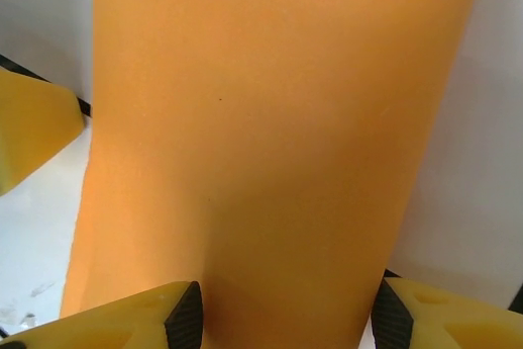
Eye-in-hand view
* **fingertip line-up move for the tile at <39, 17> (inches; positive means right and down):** [-3.4, -2.1]
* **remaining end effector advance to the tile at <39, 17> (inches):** 3.1
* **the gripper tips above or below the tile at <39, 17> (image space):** below
